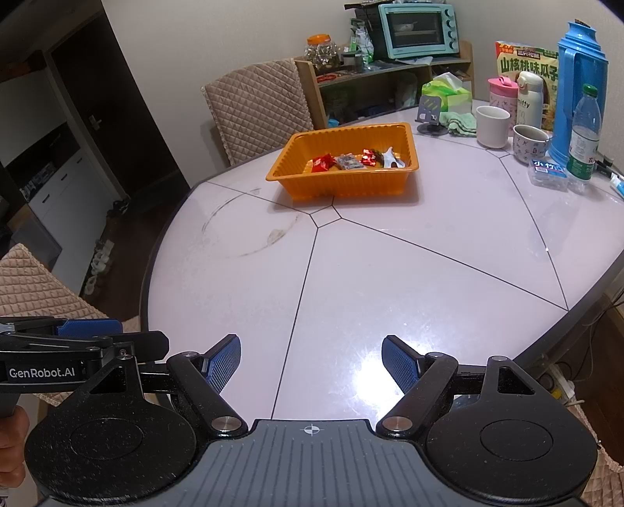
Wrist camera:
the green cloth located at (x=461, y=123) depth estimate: 23.2 in
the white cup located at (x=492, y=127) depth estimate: 19.7 in
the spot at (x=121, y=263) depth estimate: 78.1 in
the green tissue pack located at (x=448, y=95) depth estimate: 24.7 in
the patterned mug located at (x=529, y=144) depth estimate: 17.2 in
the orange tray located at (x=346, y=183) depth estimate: 19.8 in
